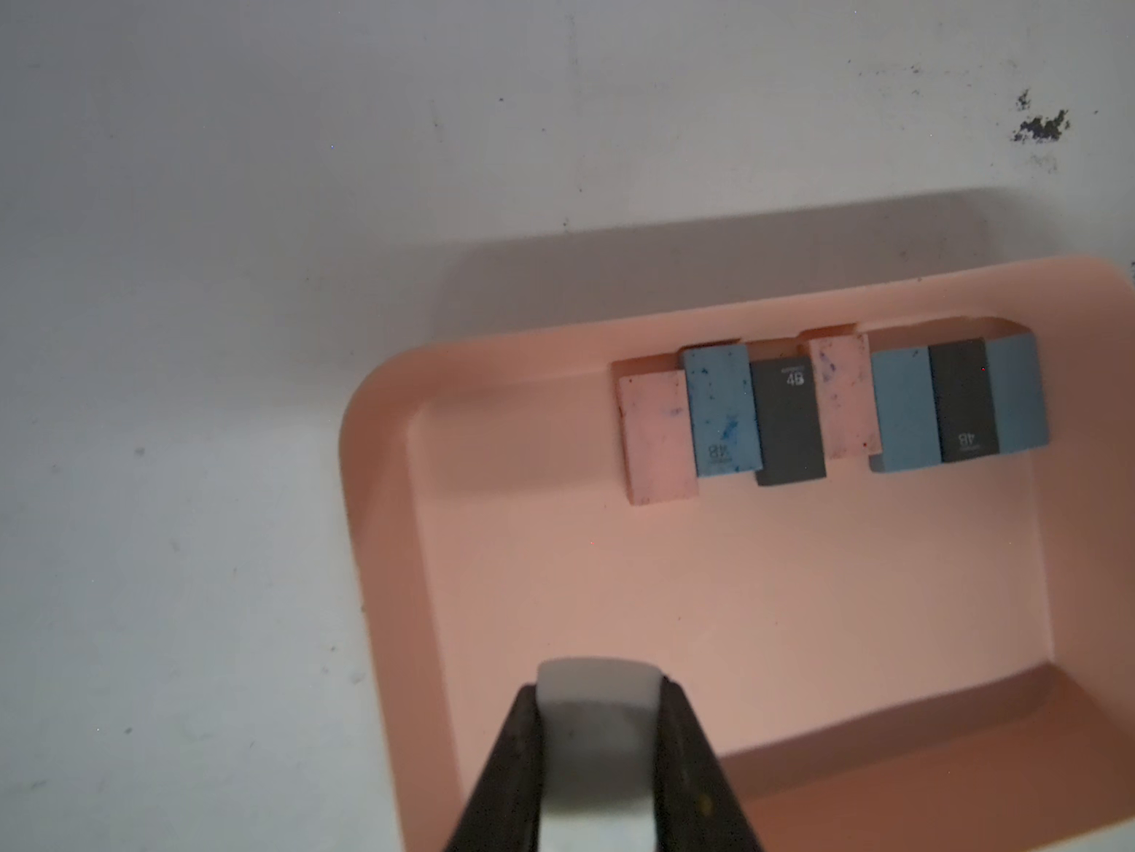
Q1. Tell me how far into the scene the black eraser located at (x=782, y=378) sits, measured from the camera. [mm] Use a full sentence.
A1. In this image, the depth of the black eraser located at (x=782, y=378) is roughly 184 millimeters.

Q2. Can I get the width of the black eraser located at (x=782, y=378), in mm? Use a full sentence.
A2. Width-wise, the black eraser located at (x=782, y=378) comes in at 25 millimeters.

